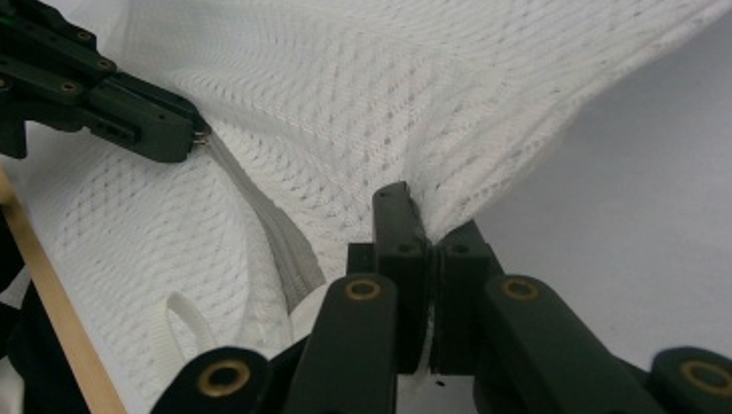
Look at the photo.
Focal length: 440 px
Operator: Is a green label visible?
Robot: no
Operator: Give the pixel coordinates of the zipper.
Robot: (272, 230)
Operator: What is the depth value of the surface at (97, 300)? No need to be exact.
Robot: 195 mm
